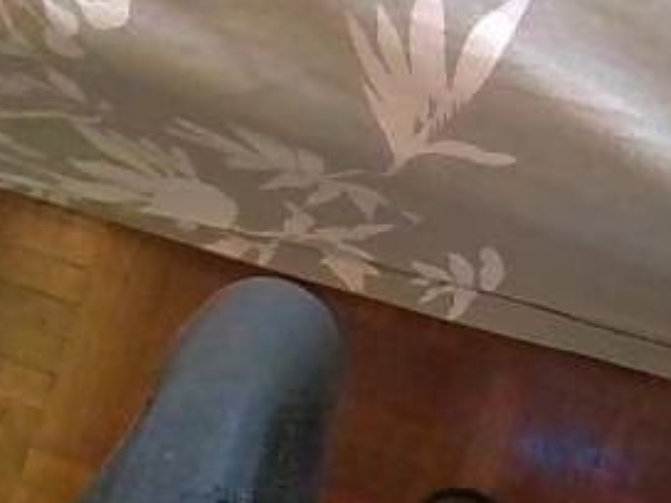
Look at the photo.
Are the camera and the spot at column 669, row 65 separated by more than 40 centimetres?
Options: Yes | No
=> No
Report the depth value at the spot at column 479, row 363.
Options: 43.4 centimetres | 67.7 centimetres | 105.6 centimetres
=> 67.7 centimetres
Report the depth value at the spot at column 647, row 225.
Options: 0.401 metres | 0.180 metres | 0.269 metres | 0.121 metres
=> 0.269 metres
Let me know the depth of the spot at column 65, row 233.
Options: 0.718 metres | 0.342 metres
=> 0.718 metres
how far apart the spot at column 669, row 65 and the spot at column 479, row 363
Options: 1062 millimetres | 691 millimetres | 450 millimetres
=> 450 millimetres
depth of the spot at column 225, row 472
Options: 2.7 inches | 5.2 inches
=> 2.7 inches
